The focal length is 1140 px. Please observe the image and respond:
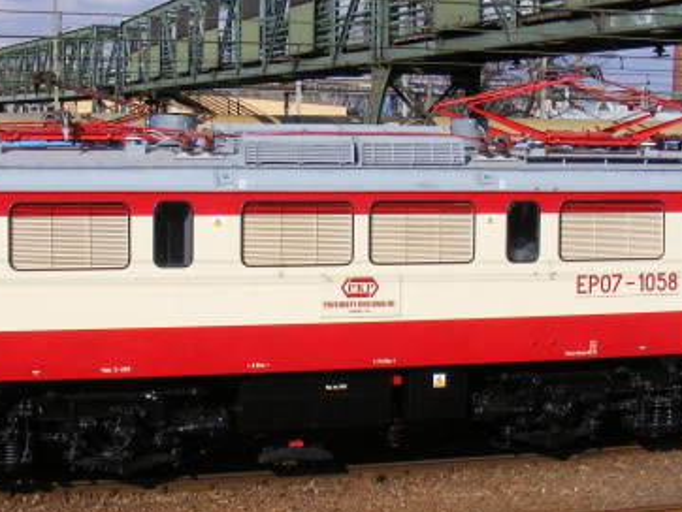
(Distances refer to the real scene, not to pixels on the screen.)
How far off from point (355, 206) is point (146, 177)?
219 centimetres

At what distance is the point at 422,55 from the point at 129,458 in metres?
9.64

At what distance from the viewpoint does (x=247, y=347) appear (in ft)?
38.6

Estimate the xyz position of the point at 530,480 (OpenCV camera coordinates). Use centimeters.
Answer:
(209, 250, 1289)

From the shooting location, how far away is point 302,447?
1257 cm

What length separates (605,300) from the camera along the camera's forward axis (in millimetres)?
13068

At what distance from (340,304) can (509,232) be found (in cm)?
210

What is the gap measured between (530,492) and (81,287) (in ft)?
17.3

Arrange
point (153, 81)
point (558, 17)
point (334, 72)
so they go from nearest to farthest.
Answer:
point (558, 17), point (334, 72), point (153, 81)

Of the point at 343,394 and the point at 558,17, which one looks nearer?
the point at 343,394

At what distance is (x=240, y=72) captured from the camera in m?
27.4

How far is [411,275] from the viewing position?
40.1ft

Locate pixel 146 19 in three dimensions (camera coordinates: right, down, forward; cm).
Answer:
(-678, -823, 3938)

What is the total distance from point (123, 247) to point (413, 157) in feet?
10.7

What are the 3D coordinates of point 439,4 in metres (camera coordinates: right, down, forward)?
(1.59, -4.06, 18.53)

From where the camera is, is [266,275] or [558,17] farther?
[558,17]

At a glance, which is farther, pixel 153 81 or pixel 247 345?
pixel 153 81

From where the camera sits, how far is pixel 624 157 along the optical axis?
44.1 ft

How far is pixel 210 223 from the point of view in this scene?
11.5 meters

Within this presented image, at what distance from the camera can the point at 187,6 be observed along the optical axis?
1295 inches

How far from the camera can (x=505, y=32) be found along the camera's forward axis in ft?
55.8

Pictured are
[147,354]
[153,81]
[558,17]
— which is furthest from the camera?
[153,81]

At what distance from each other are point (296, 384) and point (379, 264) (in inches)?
61.1
